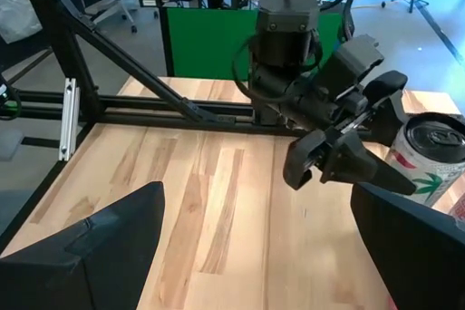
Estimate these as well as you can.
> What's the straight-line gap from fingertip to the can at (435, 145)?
About 0.197 metres straight-line.
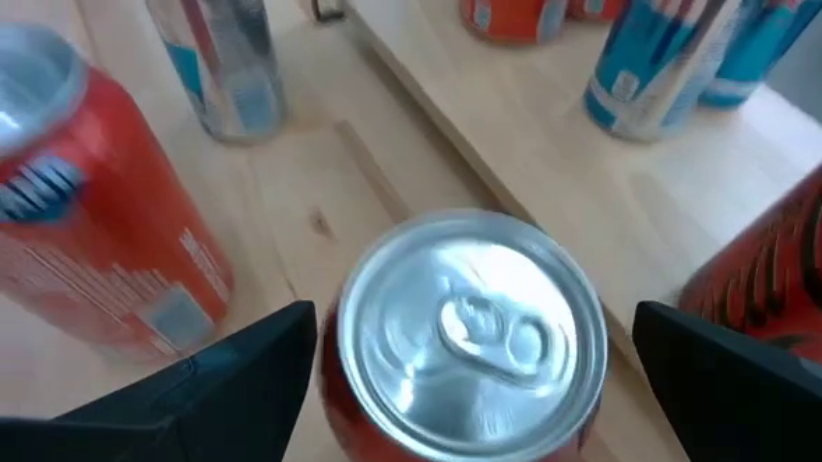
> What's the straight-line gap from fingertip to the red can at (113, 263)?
About 0.116 metres straight-line.
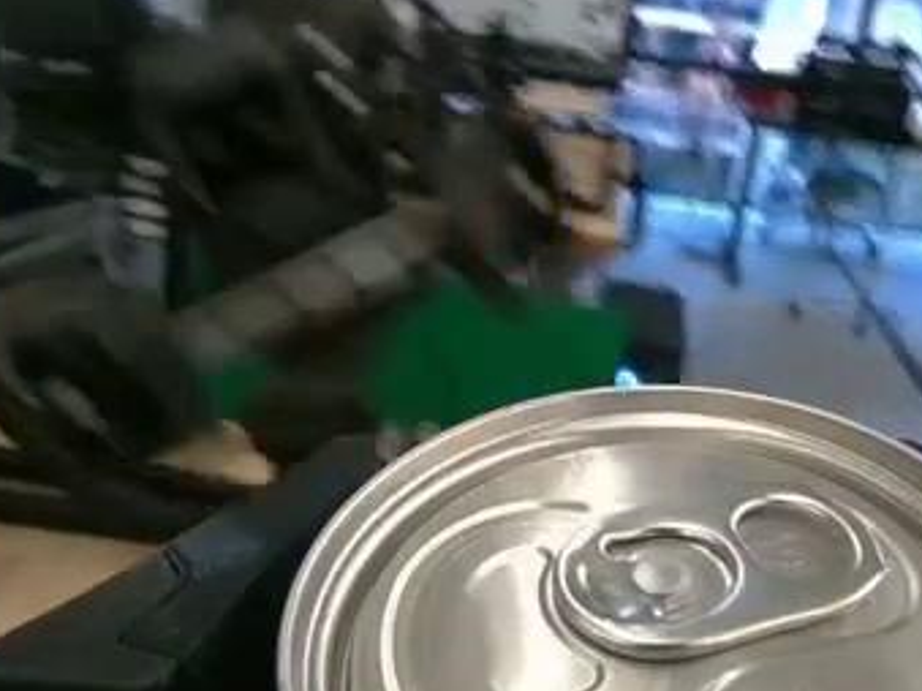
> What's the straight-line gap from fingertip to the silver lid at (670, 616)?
About 0.035 metres straight-line.
